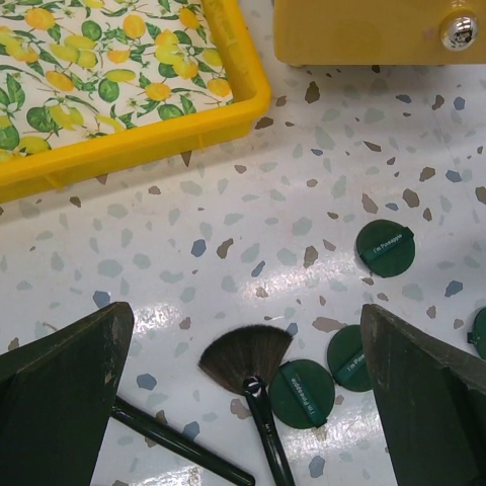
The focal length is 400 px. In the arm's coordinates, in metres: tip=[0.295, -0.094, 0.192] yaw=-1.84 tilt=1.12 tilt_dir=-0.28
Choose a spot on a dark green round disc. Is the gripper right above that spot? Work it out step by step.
Dark green round disc: at (345, 346)
Going straight down, the gripper lands at: (245, 337)
Offset right in the image ≈ 0.081 m
Offset up in the image ≈ -0.006 m
Image right, in the arm's axes = (cos(yaw), sin(yaw)) = (cos(-1.84), sin(-1.84)) = (-0.266, -0.964)
Image up, in the arm's axes = (-sin(yaw), cos(yaw)) = (0.964, -0.266)
Move = offset right × image right + offset up × image up = 0.081 × (-0.266, -0.964) + (-0.006) × (0.964, -0.266) = (-0.027, -0.076) m
New position = tip + move = (0.295, -0.094) + (-0.027, -0.076) = (0.268, -0.170) m
Distance to move = √((-0.027)² + (-0.076)²) = 0.081 m
Lined up (within 0.02 m)? 0.081 ≥ 0.02, so no
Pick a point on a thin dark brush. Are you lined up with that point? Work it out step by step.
Thin dark brush: at (248, 351)
Going straight down, the gripper lands at: (245, 337)
Offset right in the image ≈ 0.003 m
Offset up in the image ≈ -0.011 m
Image right, in the arm's axes = (cos(yaw), sin(yaw)) = (cos(-1.84), sin(-1.84)) = (-0.266, -0.964)
Image up, in the arm's axes = (-sin(yaw), cos(yaw)) = (0.964, -0.266)
Move = offset right × image right + offset up × image up = 0.003 × (-0.266, -0.964) + (-0.011) × (0.964, -0.266) = (-0.011, 0.000) m
New position = tip + move = (0.295, -0.094) + (-0.011, 0.000) = (0.284, -0.094) m
Distance to move = √((-0.011)² + 0.000²) = 0.011 m
Lined up (within 0.02 m)? 0.011 < 0.02, so yes
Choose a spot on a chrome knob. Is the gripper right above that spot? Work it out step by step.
Chrome knob: at (460, 30)
Going straight down, the gripper lands at: (245, 337)
Offset right in the image ≈ 0.128 m
Offset up in the image ≈ 0.176 m
Image right, in the arm's axes = (cos(yaw), sin(yaw)) = (cos(-1.84), sin(-1.84)) = (-0.266, -0.964)
Image up, in the arm's axes = (-sin(yaw), cos(yaw)) = (0.964, -0.266)
Move = offset right × image right + offset up × image up = 0.128 × (-0.266, -0.964) + 0.176 × (0.964, -0.266) = (0.136, -0.170) m
New position = tip + move = (0.295, -0.094) + (0.136, -0.170) = (0.431, -0.264) m
Distance to move = √(0.136² + (-0.170)²) = 0.218 m
Lined up (within 0.02 m)? 0.218 ≥ 0.02, so no
